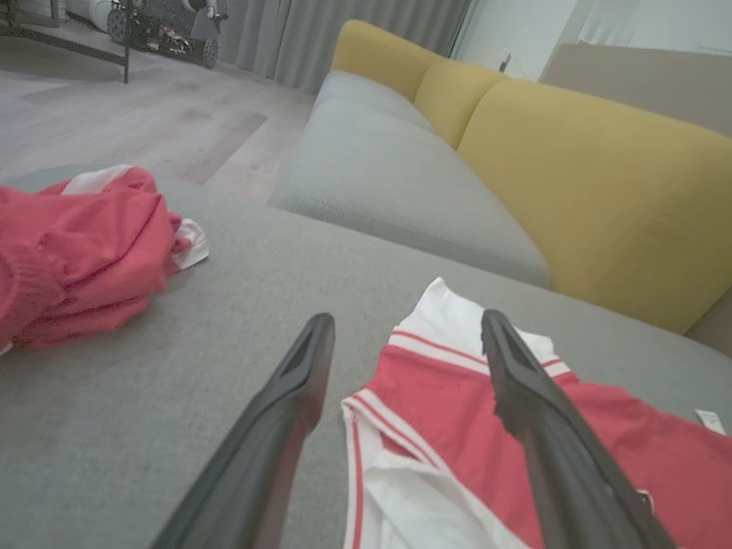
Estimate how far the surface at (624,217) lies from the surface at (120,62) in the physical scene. Approx. 2189 mm.
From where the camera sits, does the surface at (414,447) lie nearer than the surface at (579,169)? Yes.
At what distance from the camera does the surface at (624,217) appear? Approx. 640 mm.
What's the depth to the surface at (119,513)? Approx. 160 mm.
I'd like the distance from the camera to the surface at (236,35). Approx. 3227 mm.
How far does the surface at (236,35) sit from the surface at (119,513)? Approx. 3824 mm.
